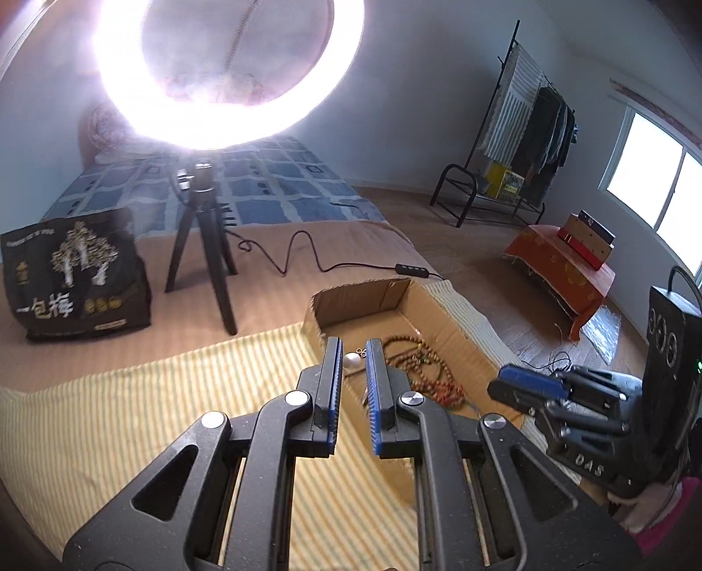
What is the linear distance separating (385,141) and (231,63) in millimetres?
1729

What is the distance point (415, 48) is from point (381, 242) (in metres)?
1.591

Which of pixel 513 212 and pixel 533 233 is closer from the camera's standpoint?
pixel 533 233

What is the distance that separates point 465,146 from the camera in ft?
6.470

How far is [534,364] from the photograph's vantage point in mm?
877

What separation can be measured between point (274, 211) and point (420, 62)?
1.598 metres

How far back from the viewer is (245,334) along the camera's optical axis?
316 mm

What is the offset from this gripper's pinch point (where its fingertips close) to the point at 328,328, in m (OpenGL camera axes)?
(-0.030, -0.031, -0.215)

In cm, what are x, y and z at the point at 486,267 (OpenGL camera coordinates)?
(76.8, 5.9, -140.6)

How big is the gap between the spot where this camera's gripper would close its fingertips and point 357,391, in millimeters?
180

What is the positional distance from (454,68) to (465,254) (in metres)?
1.391

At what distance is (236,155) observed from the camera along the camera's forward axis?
2.852 ft

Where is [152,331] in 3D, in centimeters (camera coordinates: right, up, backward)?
(-24.9, -6.7, -26.8)

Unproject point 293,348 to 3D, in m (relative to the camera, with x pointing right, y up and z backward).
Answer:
(-0.070, -0.085, -0.314)

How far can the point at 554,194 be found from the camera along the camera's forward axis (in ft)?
7.306

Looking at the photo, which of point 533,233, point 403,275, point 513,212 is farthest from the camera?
point 513,212

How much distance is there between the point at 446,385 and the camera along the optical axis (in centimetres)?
30.7

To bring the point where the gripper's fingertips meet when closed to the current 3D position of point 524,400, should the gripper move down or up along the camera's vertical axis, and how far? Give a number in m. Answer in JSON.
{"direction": "down", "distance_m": 0.044}

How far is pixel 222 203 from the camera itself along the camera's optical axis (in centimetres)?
57.6

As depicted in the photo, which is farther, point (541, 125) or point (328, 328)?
point (541, 125)

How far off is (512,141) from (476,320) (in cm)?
192.7

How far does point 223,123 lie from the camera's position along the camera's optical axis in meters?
0.197

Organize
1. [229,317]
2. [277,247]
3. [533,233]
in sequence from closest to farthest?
1. [229,317]
2. [277,247]
3. [533,233]

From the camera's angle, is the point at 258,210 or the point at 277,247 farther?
the point at 258,210

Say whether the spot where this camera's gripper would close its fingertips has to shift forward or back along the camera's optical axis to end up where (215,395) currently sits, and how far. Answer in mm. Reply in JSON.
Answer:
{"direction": "forward", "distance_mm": 106}

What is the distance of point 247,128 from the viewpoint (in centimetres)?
21.4

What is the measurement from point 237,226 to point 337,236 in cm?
20.7
